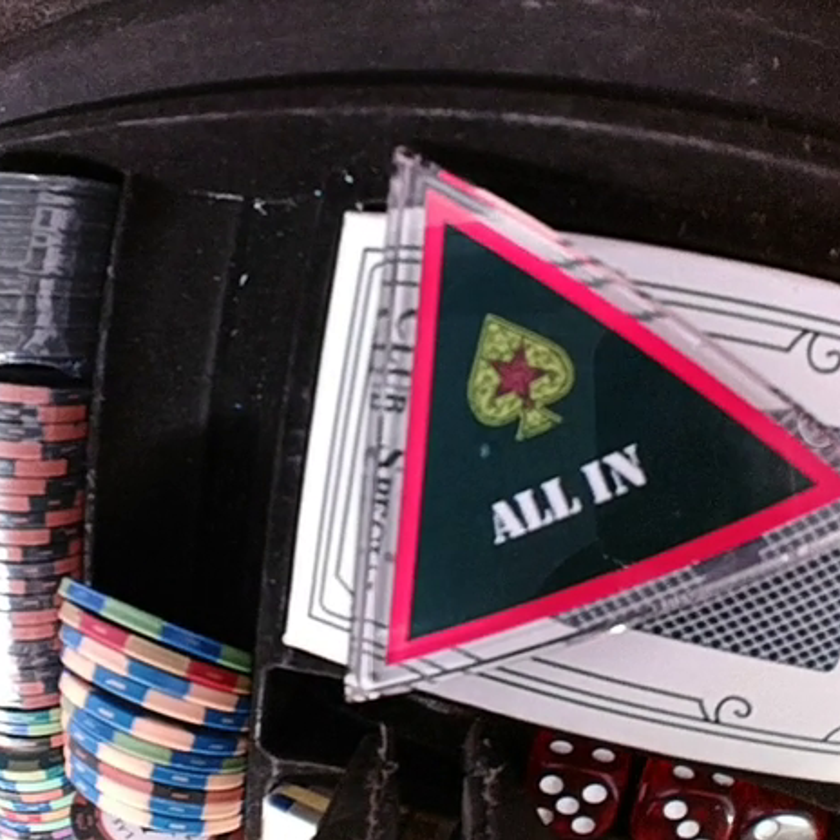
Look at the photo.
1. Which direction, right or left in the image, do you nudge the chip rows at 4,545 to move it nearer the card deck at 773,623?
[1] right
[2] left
1
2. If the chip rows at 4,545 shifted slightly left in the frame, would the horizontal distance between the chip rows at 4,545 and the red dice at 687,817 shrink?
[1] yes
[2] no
2
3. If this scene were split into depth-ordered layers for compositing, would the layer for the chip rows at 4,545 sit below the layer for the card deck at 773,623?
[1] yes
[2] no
1
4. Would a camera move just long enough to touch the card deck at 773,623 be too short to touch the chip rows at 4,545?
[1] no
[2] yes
2
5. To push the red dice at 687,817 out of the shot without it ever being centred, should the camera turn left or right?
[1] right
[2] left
2
